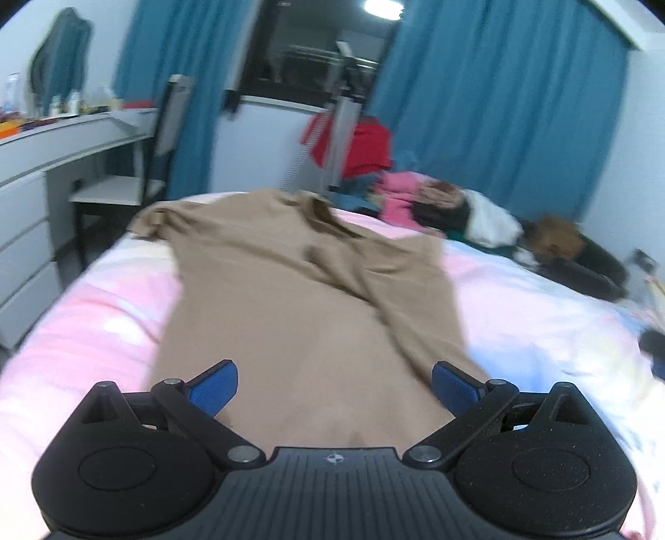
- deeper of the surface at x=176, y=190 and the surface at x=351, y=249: the surface at x=176, y=190
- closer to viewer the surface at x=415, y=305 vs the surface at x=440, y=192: the surface at x=415, y=305
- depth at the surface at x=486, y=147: 57 inches
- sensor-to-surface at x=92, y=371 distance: 8 inches
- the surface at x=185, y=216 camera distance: 15 inches
